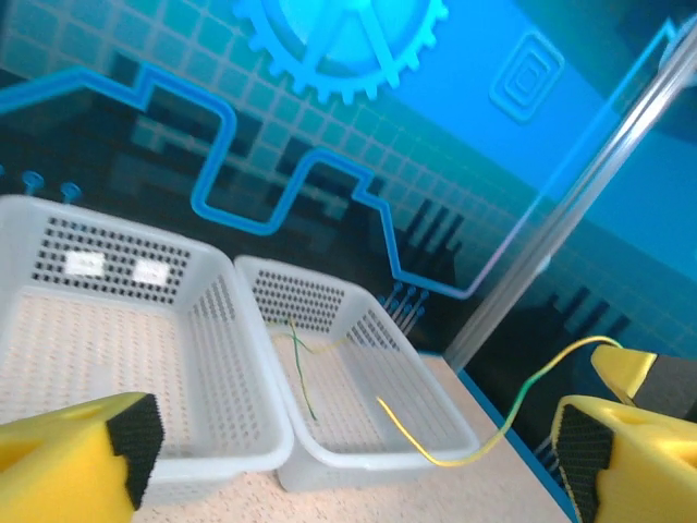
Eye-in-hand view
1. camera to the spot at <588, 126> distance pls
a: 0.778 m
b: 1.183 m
a
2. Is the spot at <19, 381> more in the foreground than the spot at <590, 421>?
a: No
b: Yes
a
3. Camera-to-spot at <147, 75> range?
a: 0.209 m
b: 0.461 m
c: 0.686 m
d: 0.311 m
b
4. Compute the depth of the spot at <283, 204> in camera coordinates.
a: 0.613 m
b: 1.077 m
a
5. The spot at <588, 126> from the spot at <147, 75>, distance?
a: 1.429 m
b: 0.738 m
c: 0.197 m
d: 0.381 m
b
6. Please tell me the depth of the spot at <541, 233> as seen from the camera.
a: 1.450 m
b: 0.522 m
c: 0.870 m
c
